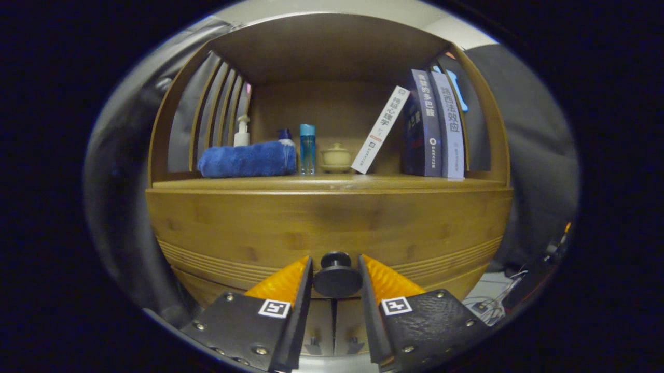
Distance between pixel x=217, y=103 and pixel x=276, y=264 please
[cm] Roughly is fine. 40 centimetres.
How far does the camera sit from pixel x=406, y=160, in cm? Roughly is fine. 41 centimetres.
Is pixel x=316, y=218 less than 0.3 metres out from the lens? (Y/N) Y.
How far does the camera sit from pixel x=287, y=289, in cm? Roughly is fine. 9 centimetres.
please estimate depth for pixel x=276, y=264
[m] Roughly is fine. 0.15 metres.
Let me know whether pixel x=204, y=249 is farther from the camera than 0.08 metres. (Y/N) Y.
